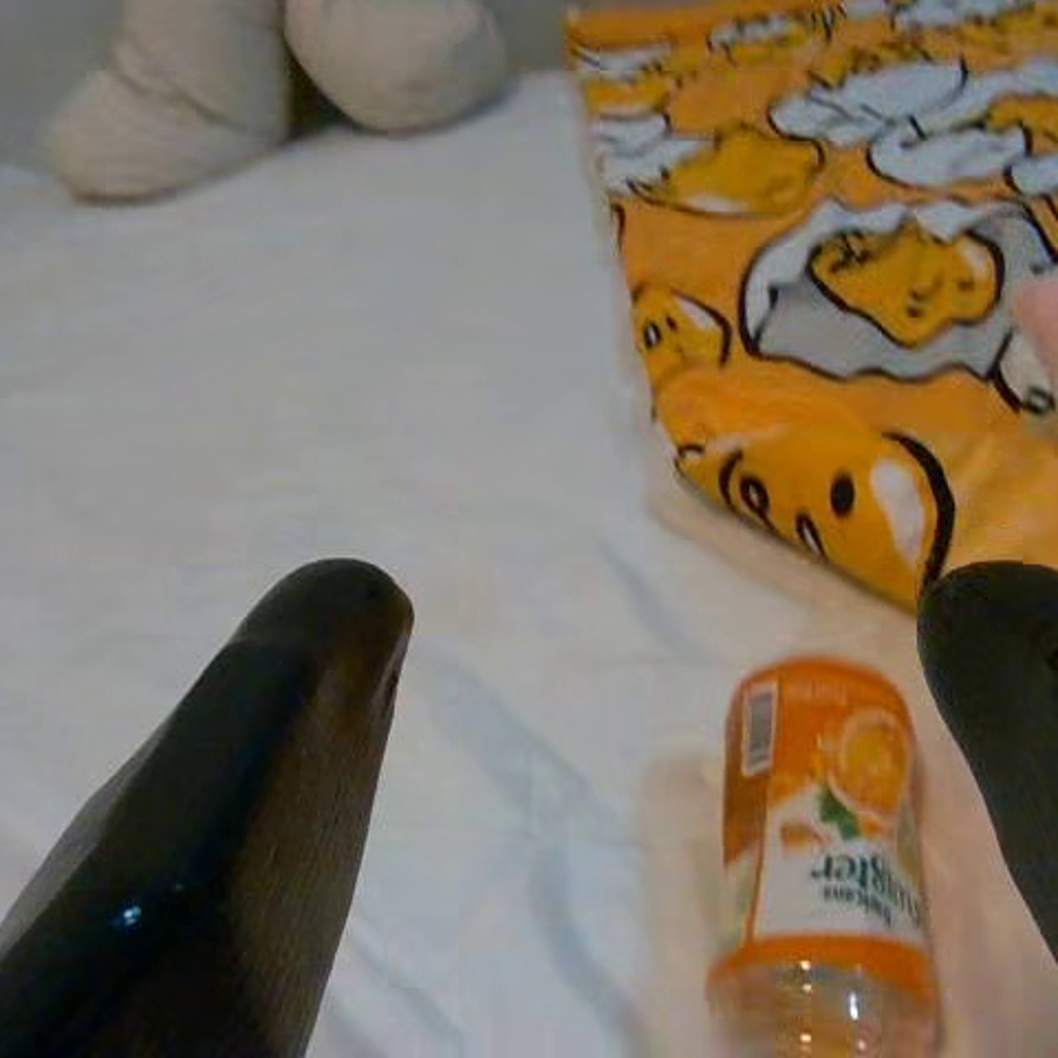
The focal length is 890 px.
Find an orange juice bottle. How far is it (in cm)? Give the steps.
Position in the image: (818, 871)
Edge pixels: (721, 857), (920, 857)
Apparent size = 920 − 721 = 199 px
Physical size ≈ 5.0 cm
Distance = focal length × physical size ÷ apparent size = 890 × 5.0 ÷ 199 = 22.4 cm
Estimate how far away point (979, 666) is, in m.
0.091
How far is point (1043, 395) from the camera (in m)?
0.386
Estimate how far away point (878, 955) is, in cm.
20.1
